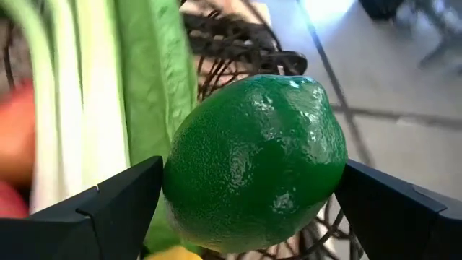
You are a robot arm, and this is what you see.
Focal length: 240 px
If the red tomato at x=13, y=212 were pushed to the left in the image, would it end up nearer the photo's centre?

No.

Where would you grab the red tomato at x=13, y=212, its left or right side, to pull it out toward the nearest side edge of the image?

Left.

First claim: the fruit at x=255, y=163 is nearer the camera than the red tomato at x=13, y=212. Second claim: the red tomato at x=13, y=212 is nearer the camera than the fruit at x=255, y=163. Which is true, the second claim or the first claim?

The first claim.

